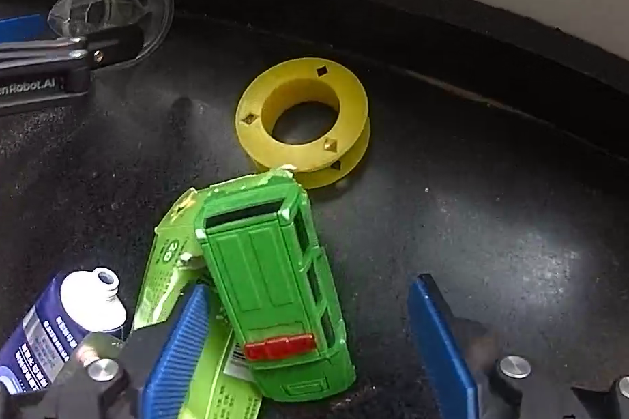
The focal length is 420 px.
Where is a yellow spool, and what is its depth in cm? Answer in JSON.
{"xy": [305, 80], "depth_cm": 18.0}
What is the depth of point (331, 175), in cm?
17.3
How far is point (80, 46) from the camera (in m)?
0.148
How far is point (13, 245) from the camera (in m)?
0.198
